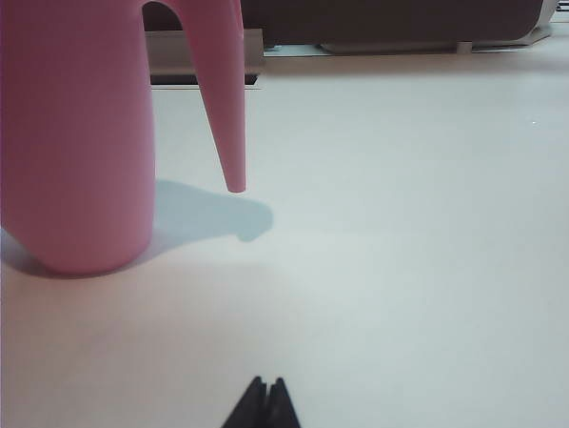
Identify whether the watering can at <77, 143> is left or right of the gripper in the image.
Left.
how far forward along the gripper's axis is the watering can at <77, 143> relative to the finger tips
6.7 inches.
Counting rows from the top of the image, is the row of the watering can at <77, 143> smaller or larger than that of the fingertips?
Smaller.
